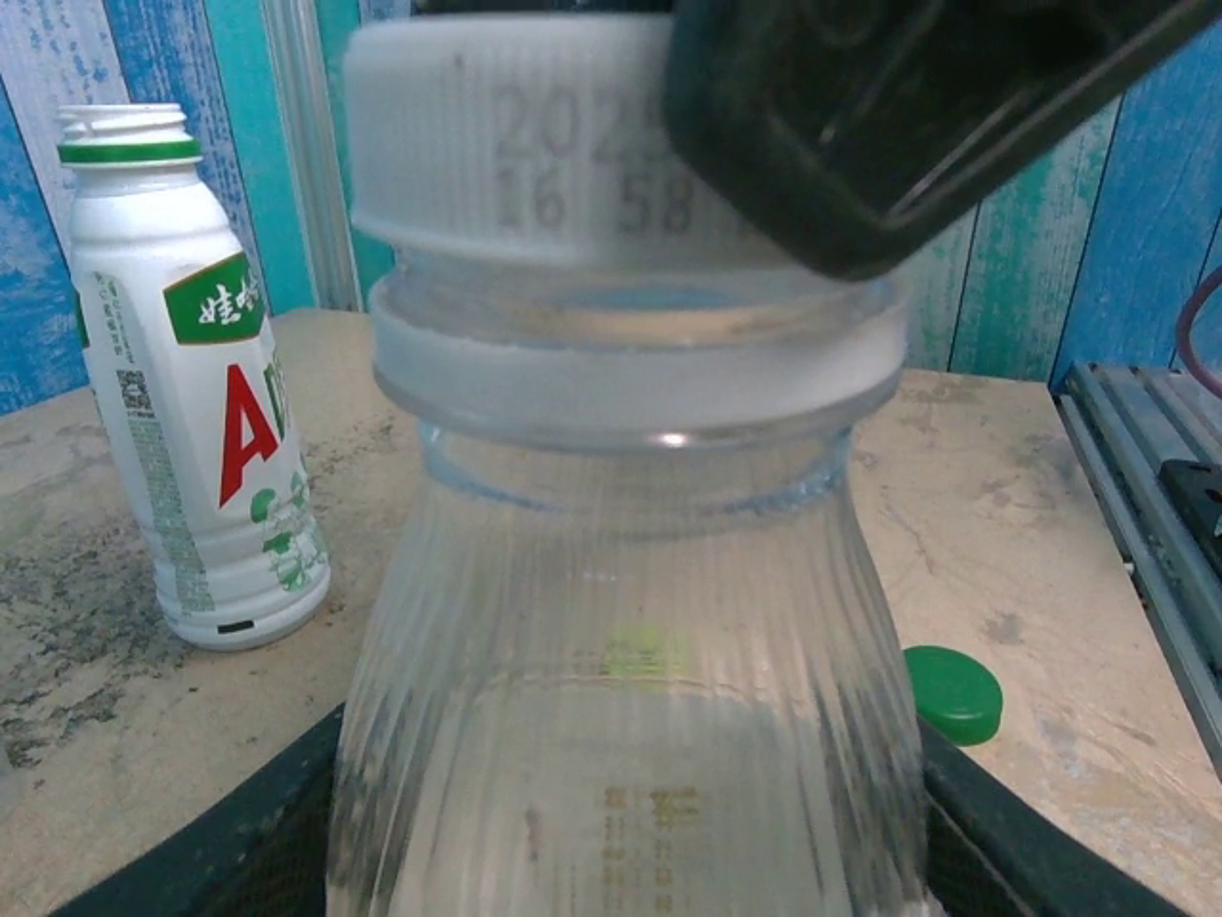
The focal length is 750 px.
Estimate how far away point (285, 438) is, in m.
0.288
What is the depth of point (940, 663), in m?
0.274
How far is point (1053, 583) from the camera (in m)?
0.336
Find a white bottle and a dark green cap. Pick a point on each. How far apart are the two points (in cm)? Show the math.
White bottle: at (172, 314), depth ≈ 24.3 cm
Dark green cap: at (957, 692), depth ≈ 26.1 cm
Difference across the image ≈ 29.6 cm
Depth difference = 26.1 − 24.3 = 1.8 cm
Total distance = √(difference across the image² + depth difference²) = √(29.6² + 1.8²) = 29.7 cm
